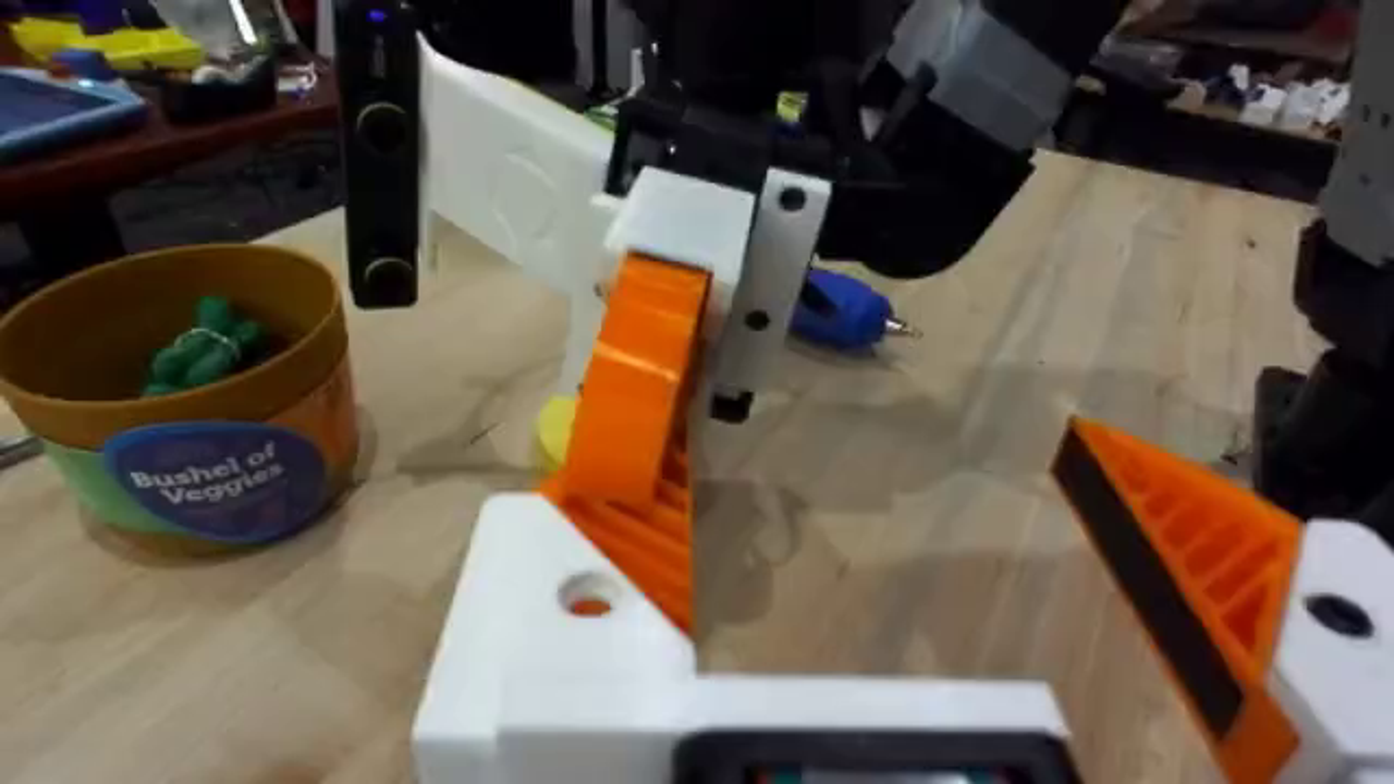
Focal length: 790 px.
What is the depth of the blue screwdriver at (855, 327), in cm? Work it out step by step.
Physical size ≈ 4.2 cm
Endpoints: (848, 350), (869, 288)
Apparent size = √((869 - 848)² + (350 - 288)²) = 65 px
Distance from the camera = focal length · physical size / apparent size = 790 · 4.2 / 65 = 51.0 cm
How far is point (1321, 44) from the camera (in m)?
1.701
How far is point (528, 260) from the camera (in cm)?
27.9
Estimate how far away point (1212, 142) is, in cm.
165.0
